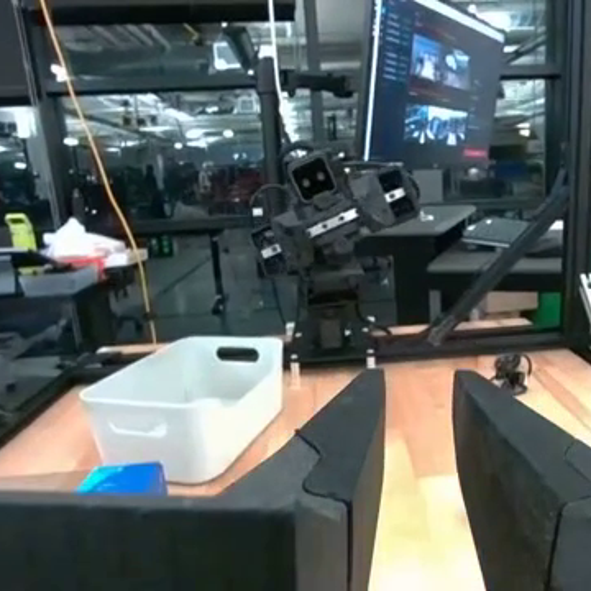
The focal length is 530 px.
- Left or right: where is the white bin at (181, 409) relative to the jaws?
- left
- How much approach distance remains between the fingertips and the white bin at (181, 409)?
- 32.3 centimetres
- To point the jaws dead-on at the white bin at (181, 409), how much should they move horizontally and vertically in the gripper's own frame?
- left 18.4 centimetres, down 20.3 centimetres
